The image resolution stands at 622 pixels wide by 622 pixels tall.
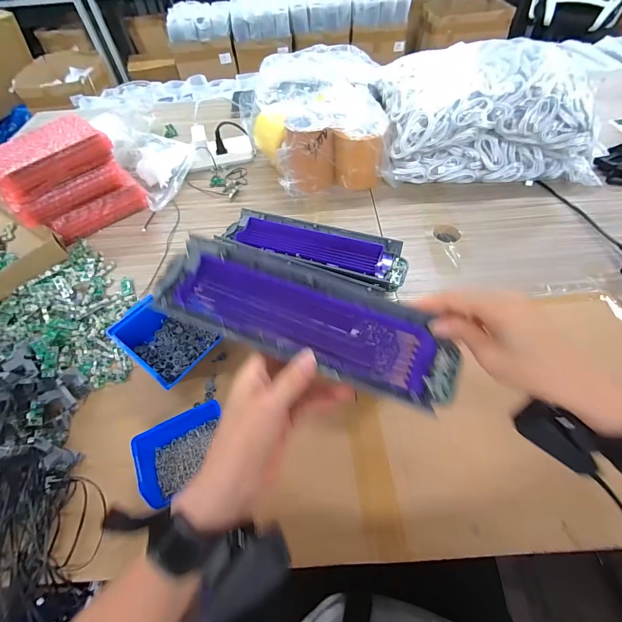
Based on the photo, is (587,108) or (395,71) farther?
(395,71)

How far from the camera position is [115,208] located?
70.6 cm

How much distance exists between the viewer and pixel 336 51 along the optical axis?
2.729 ft

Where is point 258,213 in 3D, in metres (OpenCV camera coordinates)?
(-0.087, -0.160, 0.544)

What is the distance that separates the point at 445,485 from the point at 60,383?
528 millimetres

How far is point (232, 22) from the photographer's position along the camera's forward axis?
216.4 centimetres

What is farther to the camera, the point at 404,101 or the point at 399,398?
the point at 404,101

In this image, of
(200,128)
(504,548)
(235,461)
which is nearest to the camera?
(235,461)

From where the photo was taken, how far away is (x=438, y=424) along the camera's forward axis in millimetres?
426

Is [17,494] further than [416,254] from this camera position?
No

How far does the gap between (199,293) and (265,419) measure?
0.472 ft

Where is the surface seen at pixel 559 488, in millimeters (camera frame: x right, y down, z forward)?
(284, 202, 377)

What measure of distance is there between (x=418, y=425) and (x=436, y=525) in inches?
4.27

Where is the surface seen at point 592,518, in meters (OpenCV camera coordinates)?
(0.303, 0.224, 0.356)

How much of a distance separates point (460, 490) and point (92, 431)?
1.583 feet

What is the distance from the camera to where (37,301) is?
0.58 metres

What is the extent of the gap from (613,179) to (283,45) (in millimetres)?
2355

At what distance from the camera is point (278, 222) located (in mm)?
536

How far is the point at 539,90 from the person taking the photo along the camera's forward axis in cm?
64.0

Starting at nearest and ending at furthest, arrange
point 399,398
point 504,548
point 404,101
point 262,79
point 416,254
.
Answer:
point 399,398, point 504,548, point 416,254, point 404,101, point 262,79

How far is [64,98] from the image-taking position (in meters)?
1.99

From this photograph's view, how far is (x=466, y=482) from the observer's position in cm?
39.5

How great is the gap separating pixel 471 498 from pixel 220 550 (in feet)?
0.99
